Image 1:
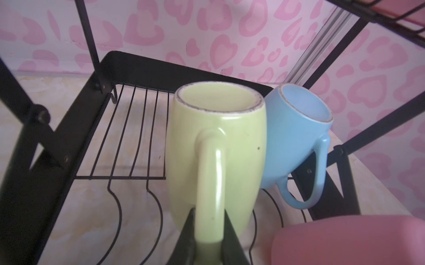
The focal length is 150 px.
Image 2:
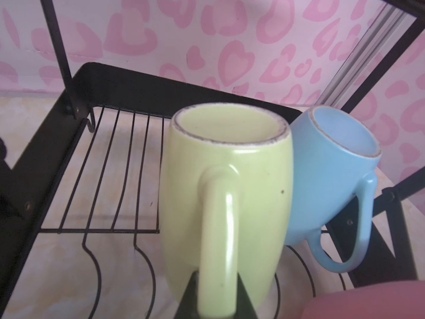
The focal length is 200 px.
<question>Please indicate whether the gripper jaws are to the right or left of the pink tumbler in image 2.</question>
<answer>Left</answer>
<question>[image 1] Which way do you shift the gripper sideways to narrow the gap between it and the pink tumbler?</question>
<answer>Right</answer>
